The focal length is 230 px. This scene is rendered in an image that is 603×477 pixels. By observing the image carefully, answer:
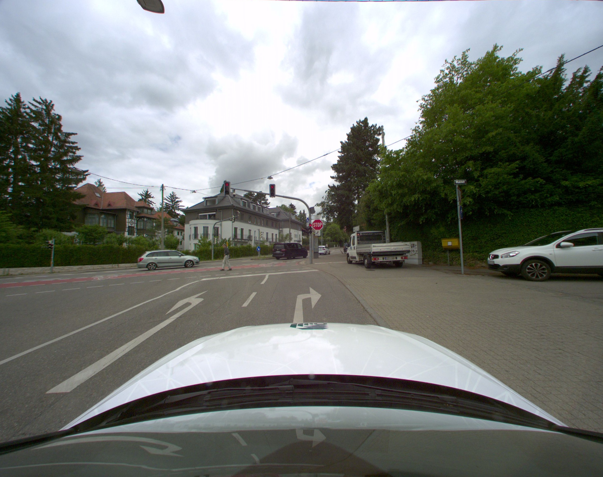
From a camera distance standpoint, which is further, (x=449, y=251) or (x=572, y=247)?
(x=449, y=251)

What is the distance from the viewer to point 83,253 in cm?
2479

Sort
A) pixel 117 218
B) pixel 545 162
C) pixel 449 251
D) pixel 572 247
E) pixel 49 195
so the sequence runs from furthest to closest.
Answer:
pixel 117 218 → pixel 49 195 → pixel 449 251 → pixel 545 162 → pixel 572 247

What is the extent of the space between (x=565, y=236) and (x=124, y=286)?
16928mm

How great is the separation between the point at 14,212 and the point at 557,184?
50.0m

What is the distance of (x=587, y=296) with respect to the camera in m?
5.18

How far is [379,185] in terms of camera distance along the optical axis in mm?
13054

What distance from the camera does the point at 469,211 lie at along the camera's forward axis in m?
10.8

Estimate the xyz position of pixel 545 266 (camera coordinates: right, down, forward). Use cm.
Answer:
(755, 91, 710)

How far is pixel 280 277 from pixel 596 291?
9323 millimetres

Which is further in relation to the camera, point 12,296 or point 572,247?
point 12,296

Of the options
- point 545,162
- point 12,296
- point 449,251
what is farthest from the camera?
point 449,251

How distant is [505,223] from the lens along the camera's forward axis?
410 inches

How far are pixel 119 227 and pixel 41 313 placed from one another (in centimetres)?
5334

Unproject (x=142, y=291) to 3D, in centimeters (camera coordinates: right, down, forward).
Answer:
(-559, 185, 774)

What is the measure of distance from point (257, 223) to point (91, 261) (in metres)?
30.8

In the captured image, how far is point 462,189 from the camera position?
429 inches

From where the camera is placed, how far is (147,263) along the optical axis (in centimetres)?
1620

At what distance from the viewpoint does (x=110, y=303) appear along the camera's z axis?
6326mm

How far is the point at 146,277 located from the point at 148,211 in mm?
50417

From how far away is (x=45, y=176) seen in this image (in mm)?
30616

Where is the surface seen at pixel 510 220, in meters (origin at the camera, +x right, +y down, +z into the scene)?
(9.31, -0.75, 10.26)

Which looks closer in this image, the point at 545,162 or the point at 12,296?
the point at 12,296
